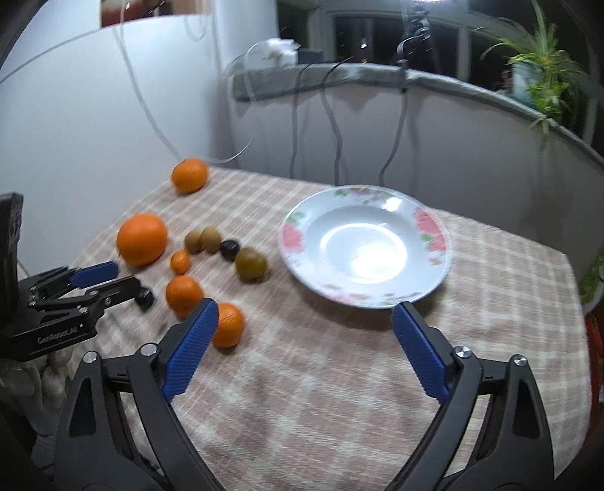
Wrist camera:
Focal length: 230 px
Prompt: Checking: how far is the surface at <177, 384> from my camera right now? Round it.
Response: 6 cm

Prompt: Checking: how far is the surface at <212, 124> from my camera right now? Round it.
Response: 53 cm

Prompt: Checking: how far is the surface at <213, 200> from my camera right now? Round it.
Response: 36 cm

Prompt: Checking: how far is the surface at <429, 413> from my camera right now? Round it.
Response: 12 cm

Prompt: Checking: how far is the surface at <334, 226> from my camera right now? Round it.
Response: 28 cm

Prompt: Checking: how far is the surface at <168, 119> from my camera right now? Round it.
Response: 41 cm

